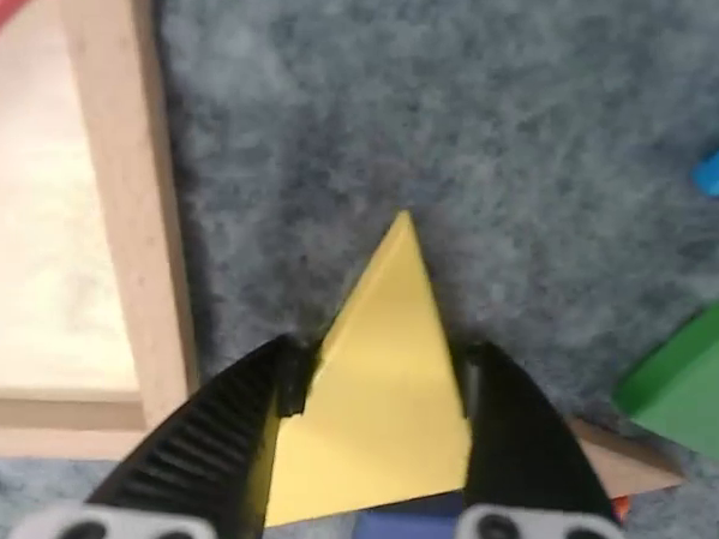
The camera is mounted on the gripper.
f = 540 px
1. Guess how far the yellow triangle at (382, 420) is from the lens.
Somewhere near 4.8 inches.
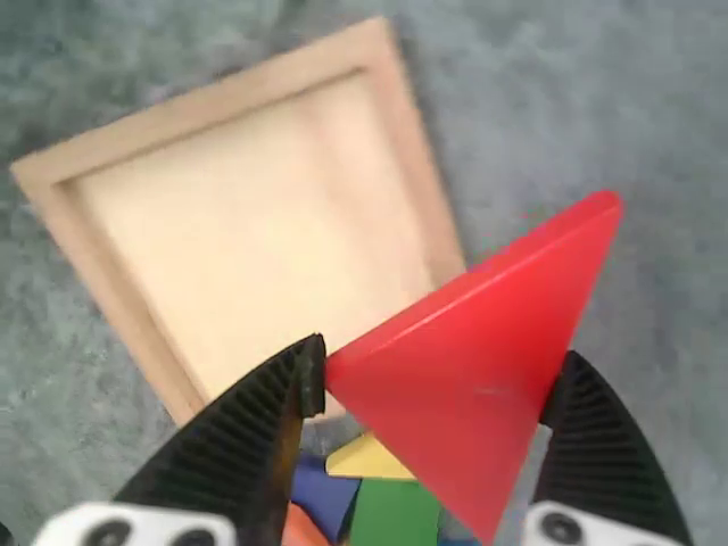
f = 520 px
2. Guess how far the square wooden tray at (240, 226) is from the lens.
Somewhere near 7.0 inches.
